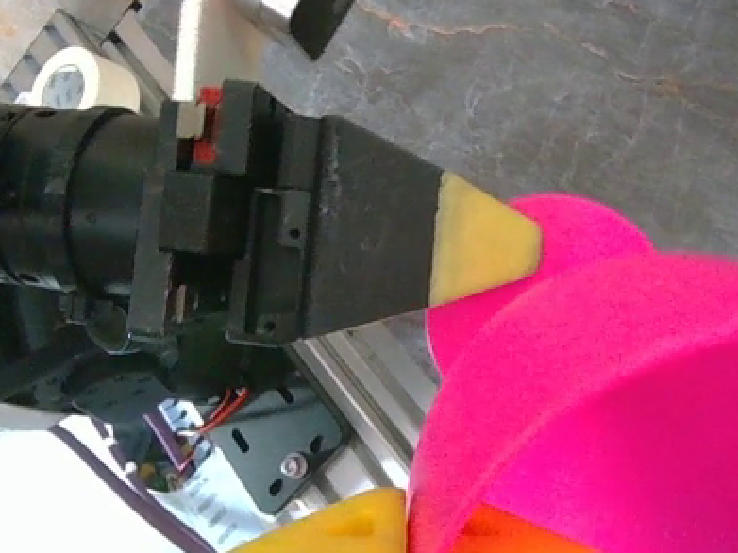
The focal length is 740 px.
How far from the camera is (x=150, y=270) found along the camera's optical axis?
182 millimetres

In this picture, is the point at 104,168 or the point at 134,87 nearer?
the point at 104,168

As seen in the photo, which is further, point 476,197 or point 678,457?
point 476,197

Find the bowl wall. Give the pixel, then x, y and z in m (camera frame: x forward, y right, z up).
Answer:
(716, 404), at (0.120, 0.058, -0.021)

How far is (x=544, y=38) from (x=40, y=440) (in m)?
0.414

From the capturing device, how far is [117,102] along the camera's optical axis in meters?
0.502

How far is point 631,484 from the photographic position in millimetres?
131

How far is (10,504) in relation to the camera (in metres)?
0.520

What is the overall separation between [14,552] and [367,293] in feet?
1.408

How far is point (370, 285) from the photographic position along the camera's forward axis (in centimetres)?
19.8

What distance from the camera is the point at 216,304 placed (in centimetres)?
20.3

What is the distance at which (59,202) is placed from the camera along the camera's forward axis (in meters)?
0.210

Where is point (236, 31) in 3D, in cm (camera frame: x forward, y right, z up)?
(21.5, -3.8, 7.2)

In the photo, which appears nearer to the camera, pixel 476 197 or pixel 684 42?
pixel 476 197

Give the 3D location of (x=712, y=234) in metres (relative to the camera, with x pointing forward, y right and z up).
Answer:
(0.320, 0.154, 0.019)

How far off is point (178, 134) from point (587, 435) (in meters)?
0.119

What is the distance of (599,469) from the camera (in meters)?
0.133

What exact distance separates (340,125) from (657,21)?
8.81 inches
